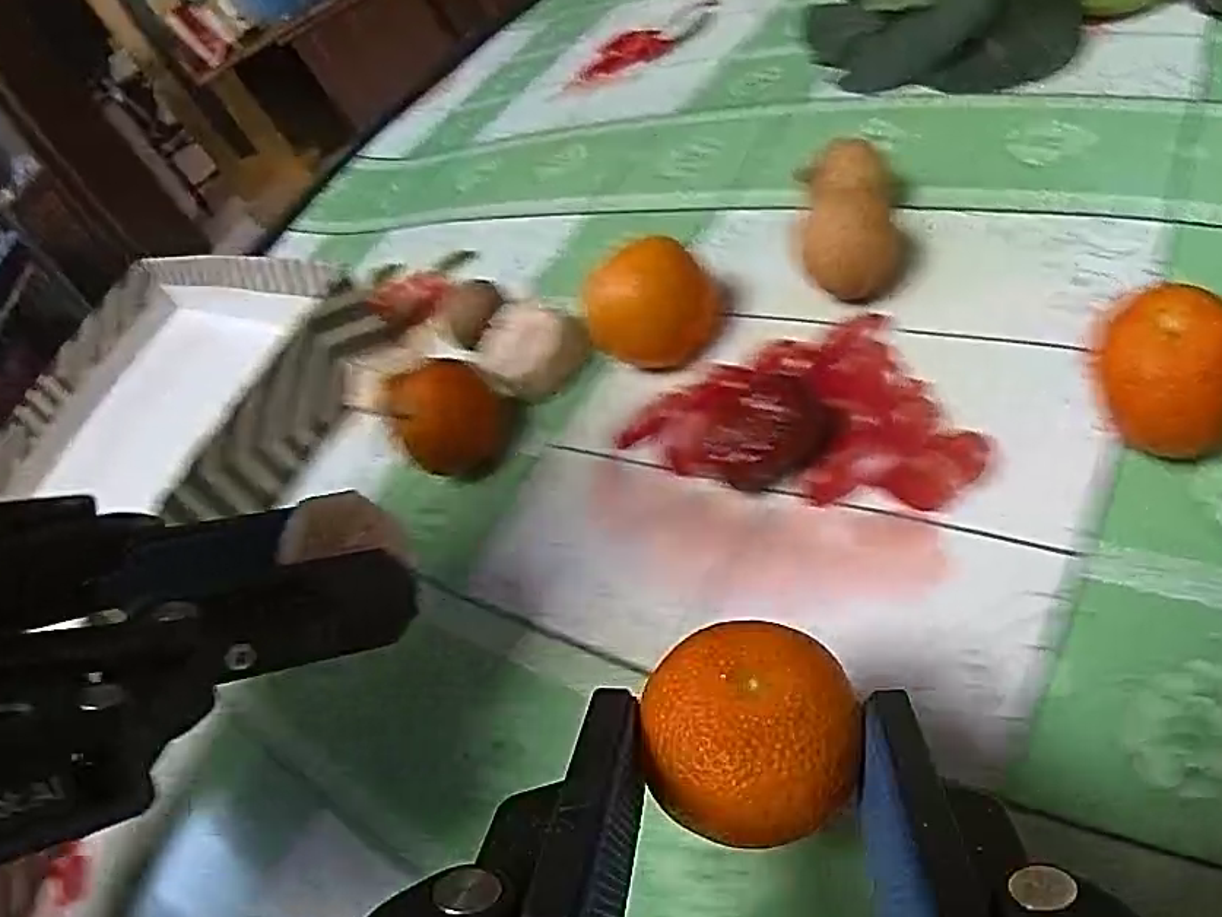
Would a ruler show the small orange at (754, 735) as wider than 10 mm? Return a boolean.
True
What depth does the camera see the small orange at (754, 735) at? I need it in mm. A rough figure will do. Answer in a sentence.
The small orange at (754, 735) is at a depth of 106 mm.
